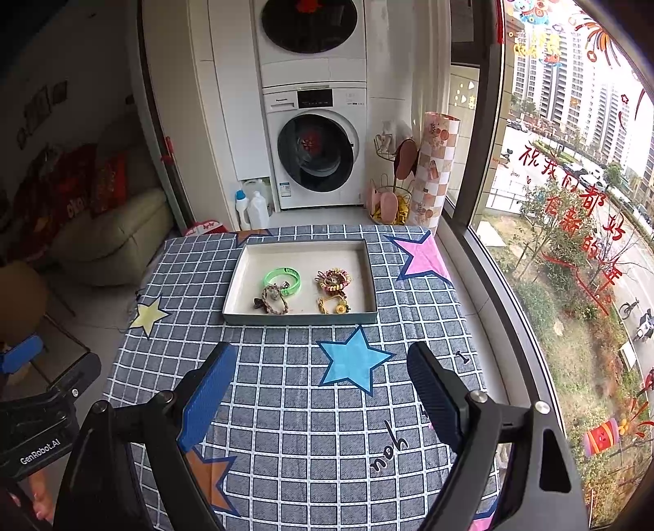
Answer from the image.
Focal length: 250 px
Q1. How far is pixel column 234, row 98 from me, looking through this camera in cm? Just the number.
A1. 112.7

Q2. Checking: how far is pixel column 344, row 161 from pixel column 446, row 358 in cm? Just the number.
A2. 116.4

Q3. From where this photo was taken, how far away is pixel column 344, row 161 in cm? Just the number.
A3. 125.3

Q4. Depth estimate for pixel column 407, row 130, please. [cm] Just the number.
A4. 117.4

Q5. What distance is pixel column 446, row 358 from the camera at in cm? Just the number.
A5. 39.3

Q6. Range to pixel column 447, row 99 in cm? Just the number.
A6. 94.4

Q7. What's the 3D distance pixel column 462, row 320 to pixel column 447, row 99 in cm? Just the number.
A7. 120.6

